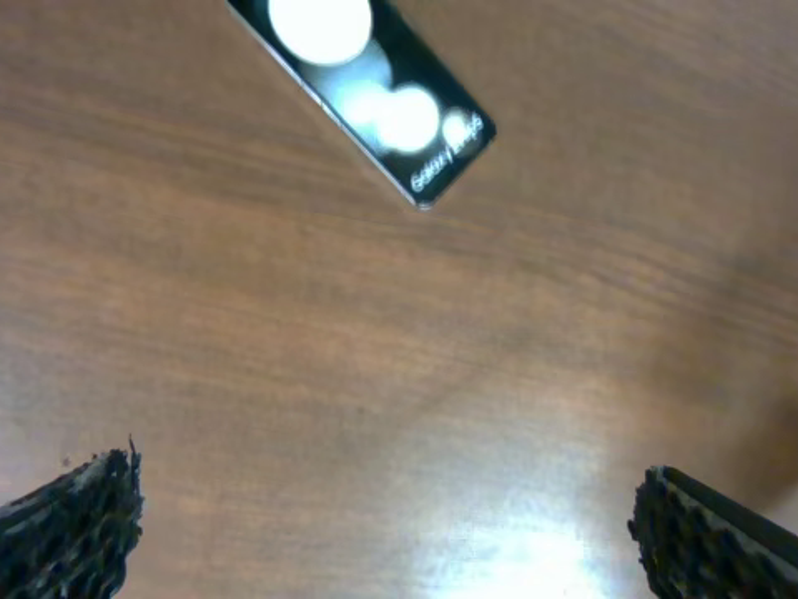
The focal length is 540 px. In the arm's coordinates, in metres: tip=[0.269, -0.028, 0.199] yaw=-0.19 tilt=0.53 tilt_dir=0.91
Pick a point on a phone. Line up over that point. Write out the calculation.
Phone: pixel (343, 44)
Where the gripper would land: (298, 364)
Gap right in the picture ≈ 0.021 m
Gap up in the picture ≈ 0.178 m
Picture right, in the arm's axes = (cos(yaw), sin(yaw)) = (cos(-0.19), sin(-0.19)) = (0.982, -0.189)
Picture up, in the arm's axes = (-sin(yaw), cos(yaw)) = (0.189, 0.982)
Move = gap right × picture right + gap up × picture up = 0.021 × (0.982, -0.189) + 0.178 × (0.189, 0.982) = (0.054, 0.171) m
New position = tip + move = (0.269, -0.028) + (0.054, 0.171) = (0.323, 0.143) m
Distance to move = √(0.054² + 0.171²) = 0.179 m
Already lined up (within 0.02 m)? 0.179 ≥ 0.02, so no
